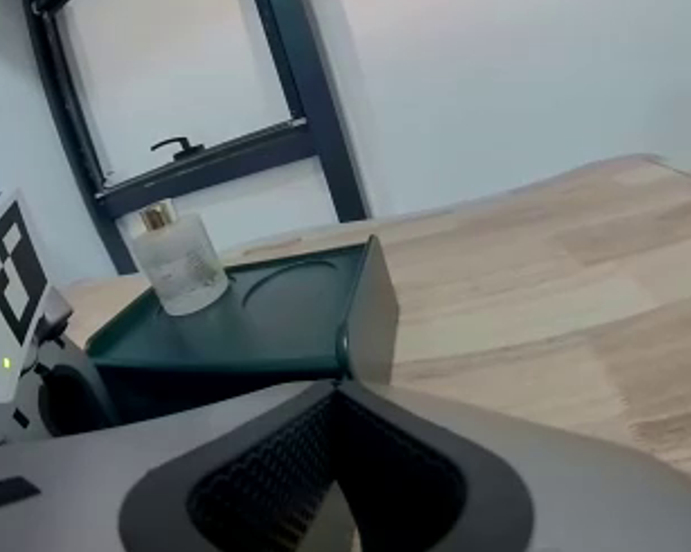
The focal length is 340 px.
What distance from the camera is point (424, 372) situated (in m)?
0.245

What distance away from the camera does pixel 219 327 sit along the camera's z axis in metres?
0.250

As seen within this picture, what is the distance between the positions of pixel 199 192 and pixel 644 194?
1018 millimetres

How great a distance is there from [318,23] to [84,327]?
2.674ft

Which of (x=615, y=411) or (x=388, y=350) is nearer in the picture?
(x=615, y=411)

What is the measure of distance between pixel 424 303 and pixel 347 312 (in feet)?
0.471

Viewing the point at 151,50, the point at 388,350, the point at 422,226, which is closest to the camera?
the point at 388,350

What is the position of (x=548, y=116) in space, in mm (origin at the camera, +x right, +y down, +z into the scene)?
(506, -377, 702)

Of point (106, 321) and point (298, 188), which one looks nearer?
point (106, 321)

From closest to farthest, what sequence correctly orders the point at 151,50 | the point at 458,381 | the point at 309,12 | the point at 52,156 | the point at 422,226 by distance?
the point at 458,381, the point at 422,226, the point at 309,12, the point at 151,50, the point at 52,156

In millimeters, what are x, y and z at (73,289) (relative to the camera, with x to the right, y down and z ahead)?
(-691, 60, 743)

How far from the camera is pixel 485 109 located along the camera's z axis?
0.723m

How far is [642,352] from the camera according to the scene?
0.603ft

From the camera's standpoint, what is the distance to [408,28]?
0.657 metres

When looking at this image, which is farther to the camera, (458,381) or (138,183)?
(138,183)

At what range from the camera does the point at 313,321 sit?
0.223 metres

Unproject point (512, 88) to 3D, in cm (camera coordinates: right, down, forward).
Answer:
(40.7, -43.6, 68.7)

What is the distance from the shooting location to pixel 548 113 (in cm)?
69.9

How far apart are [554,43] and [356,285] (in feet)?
2.732

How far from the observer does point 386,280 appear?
0.924 feet

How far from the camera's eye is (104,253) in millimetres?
1047

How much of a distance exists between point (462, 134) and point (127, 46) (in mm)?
1000

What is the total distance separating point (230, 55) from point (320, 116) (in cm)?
31.7
